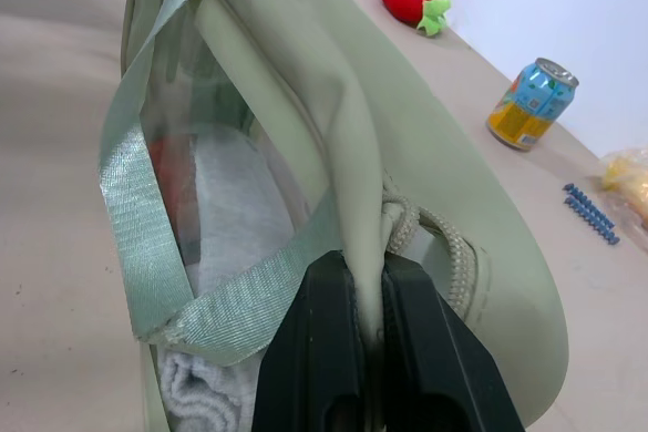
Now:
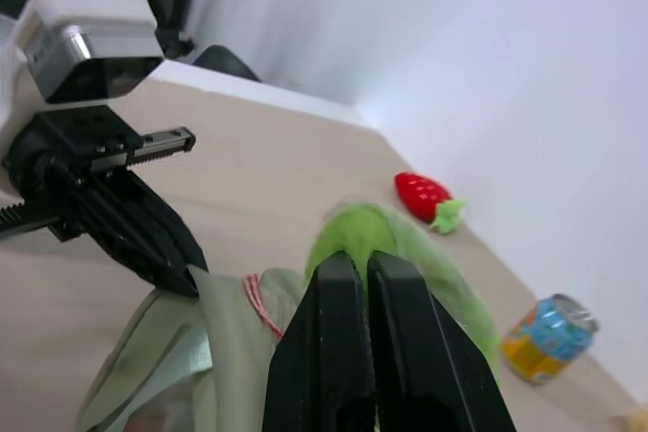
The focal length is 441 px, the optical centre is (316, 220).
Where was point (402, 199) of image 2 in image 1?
[386, 6]
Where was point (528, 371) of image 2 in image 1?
[513, 136]
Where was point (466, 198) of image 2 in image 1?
[452, 2]
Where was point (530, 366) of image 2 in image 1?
[514, 131]
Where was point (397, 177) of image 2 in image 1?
out of view
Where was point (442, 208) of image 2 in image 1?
[428, 7]
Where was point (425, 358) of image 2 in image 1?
on the gripper
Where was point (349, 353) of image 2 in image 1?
on the gripper
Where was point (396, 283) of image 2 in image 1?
on the gripper
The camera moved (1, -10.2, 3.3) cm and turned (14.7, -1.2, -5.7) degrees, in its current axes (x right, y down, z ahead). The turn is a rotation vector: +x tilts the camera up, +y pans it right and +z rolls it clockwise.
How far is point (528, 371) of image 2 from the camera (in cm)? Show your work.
In image 1: (513, 136)
Lens distortion: small
Without the rotation = (513, 136) rotated by (-14.7, 1.2, 5.7) degrees = (524, 270)
Disparity in y = 270 - 371 = -101 px
Pixels from centre = 270 - 220 = 50 px
Depth = (focal length * move down - pixels from centre * move ahead) / disparity = (441 * (-10.2) - 50 * 3.3) / (-101) = (-4498.2 - 165) / (-101) = -4663.2 / (-101) = 46.2 cm
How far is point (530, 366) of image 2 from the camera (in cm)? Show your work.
In image 1: (514, 131)
Lens distortion: small
Without the rotation = (514, 131) rotated by (-14.7, 1.2, 5.7) degrees = (525, 265)
Disparity in y = 265 - 366 = -101 px
Pixels from centre = 265 - 220 = 45 px
Depth = (focal length * move down - pixels from centre * move ahead) / disparity = (441 * (-10.2) - 45 * 3.3) / (-101) = (-4498.2 - 148.5) / (-101) = -4646.7 / (-101) = 46.0 cm
